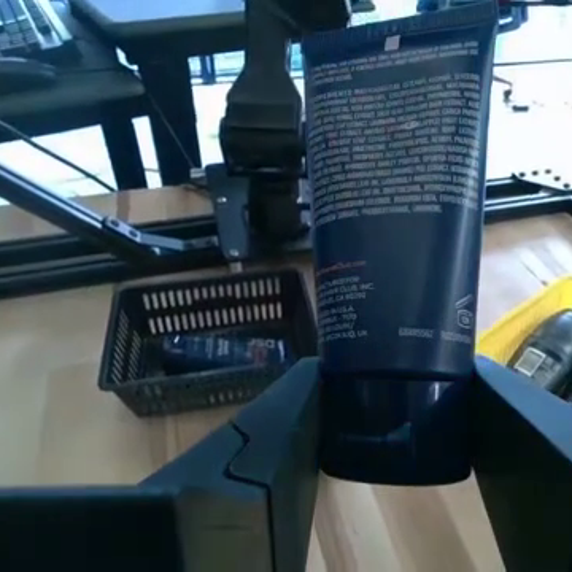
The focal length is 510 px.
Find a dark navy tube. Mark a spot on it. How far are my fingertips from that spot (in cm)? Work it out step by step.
Where the fingertips would meet: at (400, 372), depth: about 10.9 cm
Dark navy tube: at (398, 73), depth: about 10.7 cm
Forward = object depth - fingertip depth = 10.7 - 10.9 = -0.2 cm
Right of the fingertips: about -0.1 cm
Down from the fingertips: about -6.3 cm
Total distance = sqrt(forward^2 + right^2 + down^2) = sqrt((-0.2)^2 + (-0.1)^2 + (-6.3)^2) = 6.3 cm
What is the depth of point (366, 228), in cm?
10.0
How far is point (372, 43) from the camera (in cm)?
11.1
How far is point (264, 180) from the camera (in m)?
0.51
